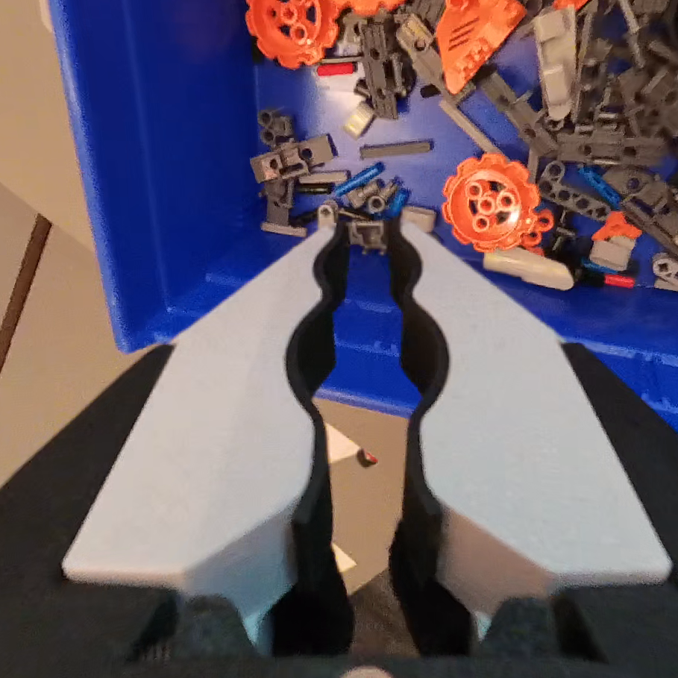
Of the open blue bin near column 151, row 55 and the surface at column 47, row 447, which lies nearer to the camera?
Answer: the surface at column 47, row 447
please estimate depth for the surface at column 253, row 603
Answer: ~7.4 cm
How far is the surface at column 179, row 341 from where the picture was taken?
Answer: ~9.8 cm
Can you tell me which is farther away, the surface at column 551, row 45 or the surface at column 71, row 649?
Answer: the surface at column 551, row 45
What margin of depth does the surface at column 39, row 41 have over the surface at column 541, row 303?
Answer: ~4.6 cm
Straight-line distance, the surface at column 179, row 341 to the open blue bin near column 151, row 55?
Answer: ~14.9 cm
